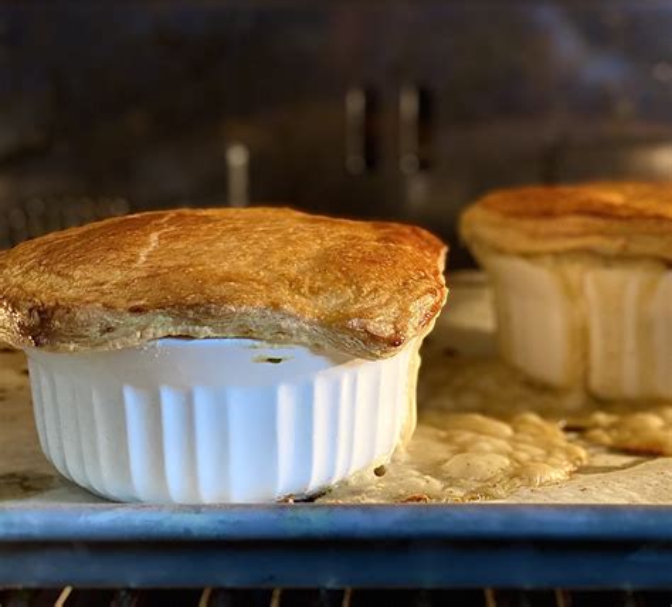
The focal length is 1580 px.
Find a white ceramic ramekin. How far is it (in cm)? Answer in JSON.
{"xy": [217, 419], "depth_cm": 49.8}
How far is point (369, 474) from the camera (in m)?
0.523
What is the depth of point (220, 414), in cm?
49.8
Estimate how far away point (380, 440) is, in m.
0.522
